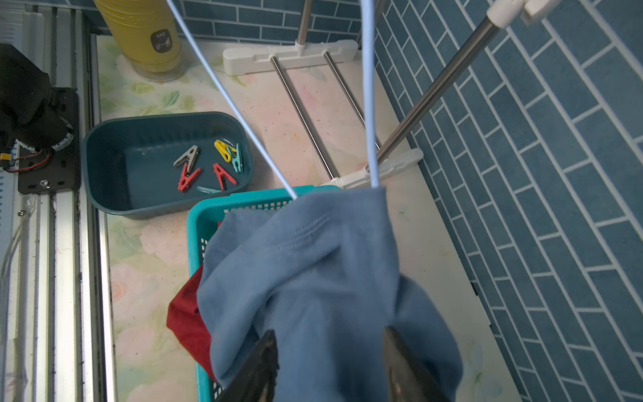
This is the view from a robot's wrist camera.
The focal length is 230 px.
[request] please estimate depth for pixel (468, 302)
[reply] The camera is 0.549 meters from pixel (468, 302).
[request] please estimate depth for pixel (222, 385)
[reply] The camera is 0.166 meters from pixel (222, 385).
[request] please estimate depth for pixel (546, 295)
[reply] The camera is 0.439 meters from pixel (546, 295).
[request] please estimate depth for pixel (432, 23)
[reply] The camera is 0.540 meters from pixel (432, 23).
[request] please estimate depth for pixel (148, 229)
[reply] The camera is 0.400 meters from pixel (148, 229).
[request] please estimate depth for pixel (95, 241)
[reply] The camera is 0.372 meters from pixel (95, 241).
